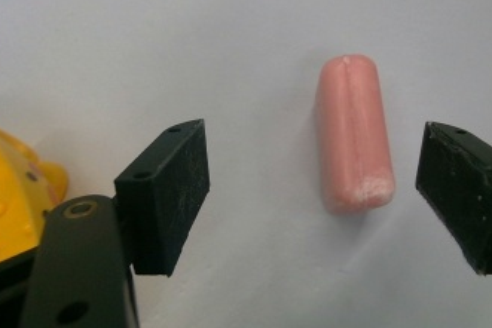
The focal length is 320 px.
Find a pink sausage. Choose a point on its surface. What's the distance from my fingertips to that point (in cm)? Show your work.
Where the fingertips would meet: at (307, 136), depth ≈ 10.8 cm
Pink sausage: at (357, 172), depth ≈ 14.6 cm
Forward = object depth − fingertip depth = 14.6 − 10.8 = 3.8 cm
Right of the fingertips ≈ 2.4 cm
Down from the fingertips ≈ 1.5 cm
Total distance = √(forward² + right² + down²) = √(3.8² + 2.4² + 1.5²) = 4.7 cm
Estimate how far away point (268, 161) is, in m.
0.20
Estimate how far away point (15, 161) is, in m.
0.15
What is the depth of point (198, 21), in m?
0.23
